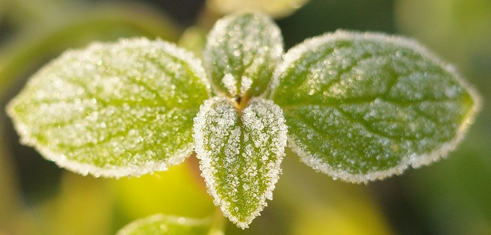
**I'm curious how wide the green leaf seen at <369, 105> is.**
Approximately 1.4 centimetres

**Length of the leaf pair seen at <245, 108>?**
Approximately 4.5 centimetres

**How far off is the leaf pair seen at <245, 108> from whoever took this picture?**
Approximately 7.5 centimetres

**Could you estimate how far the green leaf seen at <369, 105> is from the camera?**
Approximately 7.6 centimetres

